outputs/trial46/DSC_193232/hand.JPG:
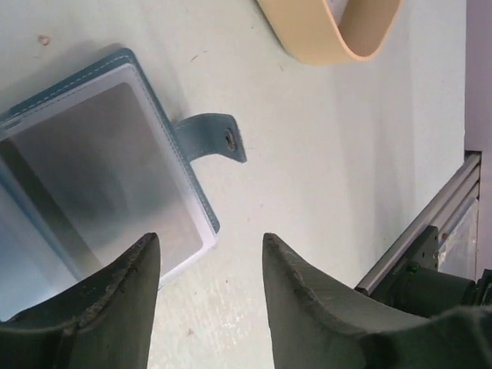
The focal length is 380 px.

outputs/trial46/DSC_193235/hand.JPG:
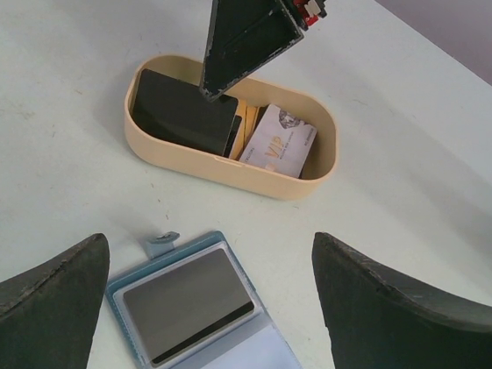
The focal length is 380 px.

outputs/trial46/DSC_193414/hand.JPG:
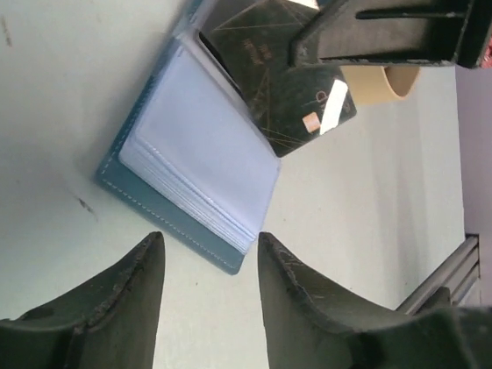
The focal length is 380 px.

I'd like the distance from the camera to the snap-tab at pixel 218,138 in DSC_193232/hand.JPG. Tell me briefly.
I'd estimate 17.4 cm.

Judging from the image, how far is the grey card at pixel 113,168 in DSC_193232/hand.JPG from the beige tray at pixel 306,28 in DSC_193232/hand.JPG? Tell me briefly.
Just about 13.2 cm.

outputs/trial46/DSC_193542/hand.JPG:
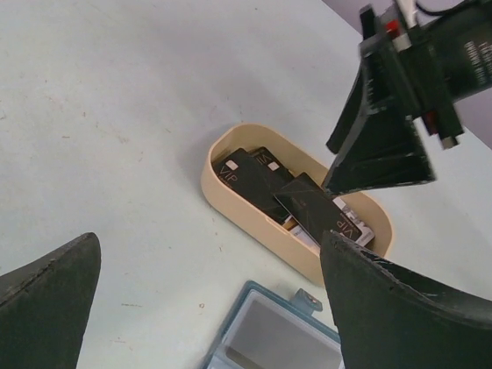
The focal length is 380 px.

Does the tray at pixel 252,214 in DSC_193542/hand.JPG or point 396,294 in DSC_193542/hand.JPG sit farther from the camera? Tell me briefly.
Looks like the tray at pixel 252,214 in DSC_193542/hand.JPG.

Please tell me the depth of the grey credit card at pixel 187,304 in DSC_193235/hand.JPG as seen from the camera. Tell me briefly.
Roughly 27.2 cm.

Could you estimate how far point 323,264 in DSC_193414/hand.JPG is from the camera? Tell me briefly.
That's 29.4 cm.

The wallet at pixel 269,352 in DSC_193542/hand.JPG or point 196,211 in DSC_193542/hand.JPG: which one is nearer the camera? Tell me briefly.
The closer one is the wallet at pixel 269,352 in DSC_193542/hand.JPG.

